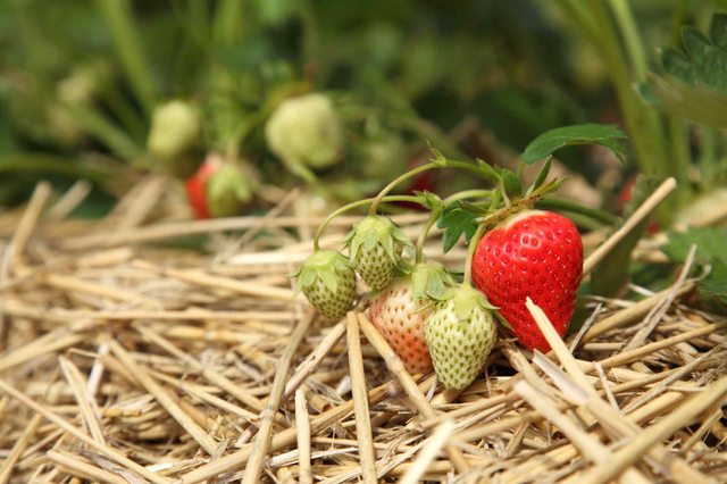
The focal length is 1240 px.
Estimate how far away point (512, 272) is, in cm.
34.5
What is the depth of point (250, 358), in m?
0.41
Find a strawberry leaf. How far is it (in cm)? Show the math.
Position in the image: (574, 139)
Endpoints: (525, 148), (625, 133)
Apparent size = √((625 − 525)² + (148 − 133)²) = 101 px
Actual size ≈ 2.9 cm
Distance from the camera = focal length × actual size / apparent size = 1240 × 2.9 / 101 = 35.6 cm
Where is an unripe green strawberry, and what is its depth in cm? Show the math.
Position in the image: (410, 313)
Endpoints: (407, 370), (422, 264)
Apparent size = √((422 − 407)² + (370 − 264)²) = 107 px
Actual size ≈ 3.1 cm
Distance from the camera = focal length × actual size / apparent size = 1240 × 3.1 / 107 = 35.9 cm
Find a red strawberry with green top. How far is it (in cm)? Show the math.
Position in the image: (531, 272)
Endpoints: (528, 210), (534, 348)
Apparent size = √((534 − 528)² + (348 − 210)²) = 138 px
Actual size ≈ 3.9 cm
Distance from the camera = focal length × actual size / apparent size = 1240 × 3.9 / 138 = 35.0 cm
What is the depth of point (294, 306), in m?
0.42
